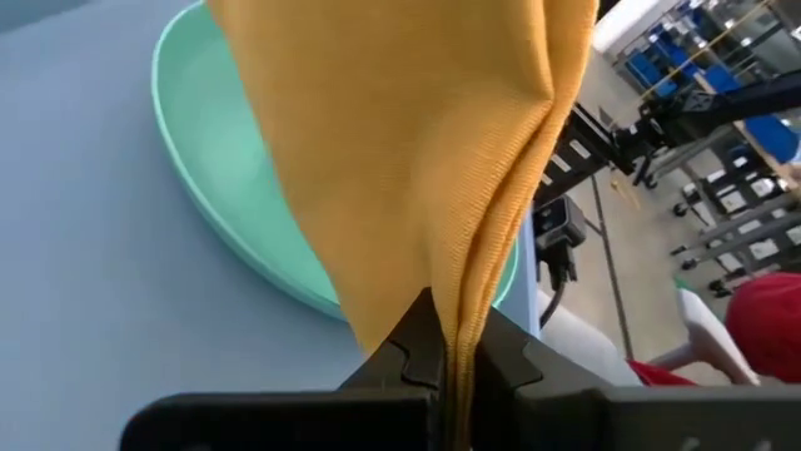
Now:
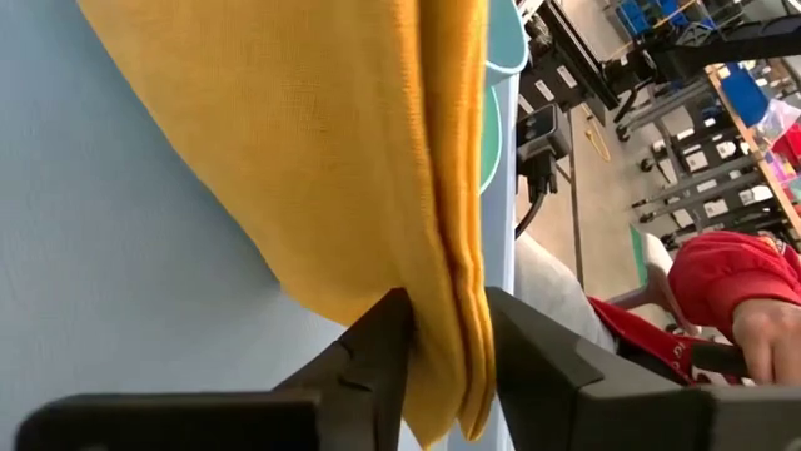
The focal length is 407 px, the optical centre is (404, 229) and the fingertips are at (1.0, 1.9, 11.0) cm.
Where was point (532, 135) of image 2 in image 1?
[549, 226]
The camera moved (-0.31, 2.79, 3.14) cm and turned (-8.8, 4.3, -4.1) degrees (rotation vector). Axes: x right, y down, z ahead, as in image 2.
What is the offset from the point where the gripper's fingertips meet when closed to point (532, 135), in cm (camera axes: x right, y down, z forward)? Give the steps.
In image 1: (549, 226)
Lens distortion: small
Corrected for the turn = (549, 226) rotated by (8.8, -4.3, 4.1) degrees = (519, 173)
Shift in y = 173 − 135 = 38 px
Pixels from centre = 173 − 229 = -56 px
Depth = (focal length × move down − pixels from centre × move ahead) / shift = (407 × 2.79 − (-56) × 3.14) / 38 = (1135.53 − (-175.84)) / 38 = 1311.37 / 38 = 34.5 cm
Right of the camera = (x − centre x) × depth / focal length = (532 − 404) × 34.5 / 407 = 10.9 cm
Down from the camera = (y − centre y) × depth / focal length = (135 − 229) × 34.5 / 407 = -8.0 cm
Offset = (right, down, depth) − fingertips = (10.9, -8.0, 34.5) − (1.0, 1.9, 11.0) = (9.9, -9.9, 23.5) cm
Would closing now pinch that exact spot? no
